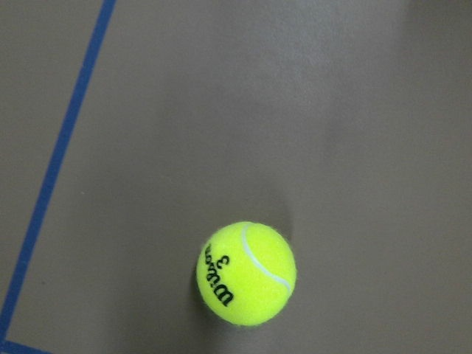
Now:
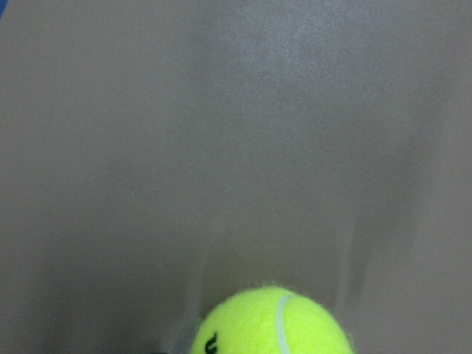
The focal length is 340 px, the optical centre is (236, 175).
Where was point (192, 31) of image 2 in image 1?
[167, 51]
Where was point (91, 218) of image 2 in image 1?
[111, 180]
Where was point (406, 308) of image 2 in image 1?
[334, 228]
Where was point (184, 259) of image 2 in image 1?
[174, 203]
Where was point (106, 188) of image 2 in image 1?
[119, 159]
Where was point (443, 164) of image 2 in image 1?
[349, 123]
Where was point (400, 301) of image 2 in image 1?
[329, 223]
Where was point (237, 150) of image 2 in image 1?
[203, 126]
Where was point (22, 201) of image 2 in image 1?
[66, 172]
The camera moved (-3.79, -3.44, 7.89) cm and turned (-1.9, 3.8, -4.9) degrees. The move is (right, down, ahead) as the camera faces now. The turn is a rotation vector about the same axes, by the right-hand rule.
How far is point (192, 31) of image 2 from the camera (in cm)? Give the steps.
Match in image 1: (167, 51)
Lens distortion: small
With the camera's turn undone = (167, 51) rotated by (1.9, -3.8, 4.9) degrees = (154, 29)
Shift in x = 154 − 192 = -38 px
Pixels from centre = 154 − 236 = -82 px
Depth = (focal length × move right − pixels from centre × move ahead) / shift = (340 × (-3.79) − (-82) × 7.89) / (-38) = (-1288.6 − (-646.98)) / (-38) = -641.62 / (-38) = 16.9 cm
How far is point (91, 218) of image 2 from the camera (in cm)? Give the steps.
Match in image 1: (111, 180)
Lens distortion: small
With the camera's turn undone = (111, 180) rotated by (1.9, -3.8, 4.9) degrees = (85, 157)
Shift in y = 157 − 218 = -61 px
Pixels from centre = 157 − 175 = -18 px
Depth = (focal length × move down − pixels from centre × move ahead) / shift = (340 × (-3.44) − (-18) × 7.89) / (-61) = (-1169.6 − (-142.02)) / (-61) = -1027.58 / (-61) = 16.8 cm
